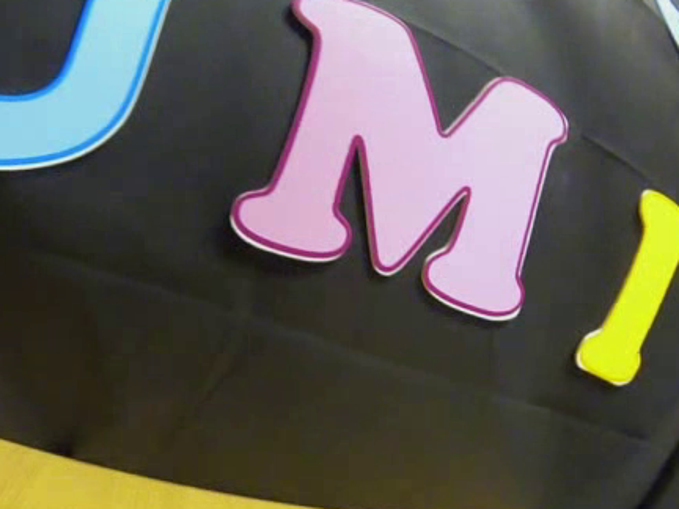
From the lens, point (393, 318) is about 51.5 centimetres away.
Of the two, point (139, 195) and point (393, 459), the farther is point (393, 459).
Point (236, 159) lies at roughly 44.1 centimetres from the camera.
